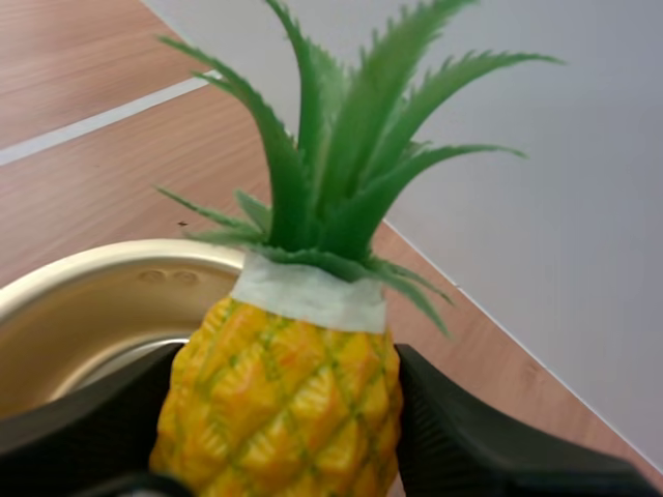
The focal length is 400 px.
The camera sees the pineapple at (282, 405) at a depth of 76 millimetres.
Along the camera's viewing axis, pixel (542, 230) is 221 millimetres out.
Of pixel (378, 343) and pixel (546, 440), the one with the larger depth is pixel (378, 343).
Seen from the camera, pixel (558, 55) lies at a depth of 167 millimetres.
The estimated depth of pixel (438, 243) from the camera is 285 millimetres.
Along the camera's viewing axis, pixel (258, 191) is 294 millimetres out.
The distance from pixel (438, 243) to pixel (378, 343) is 205 millimetres.
